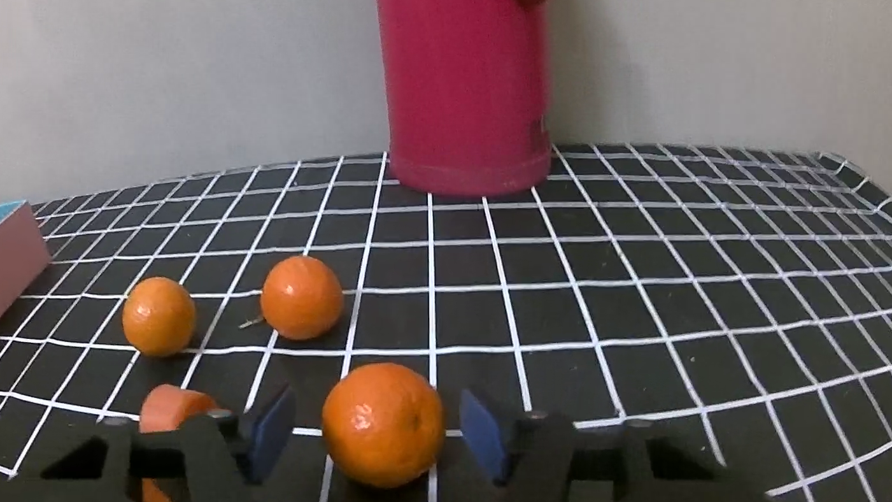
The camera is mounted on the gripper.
Question: Is the 2 centimetres opening of the gripper wide enough for the orange at pixel (x=383, y=425)? (yes/no)
Answer: no

Question: Which horizontal direction does the orange at pixel (x=383, y=425) take toward the tangerine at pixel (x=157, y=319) in this image, right or left?
Answer: left

Question: Up or down in the image: which way must the orange at pixel (x=383, y=425) move to reach the tangerine?
Answer: up

Question: Does the tangerine have to move farther from or closer to the camera to get to the orange at pixel (x=383, y=425)?
Answer: closer

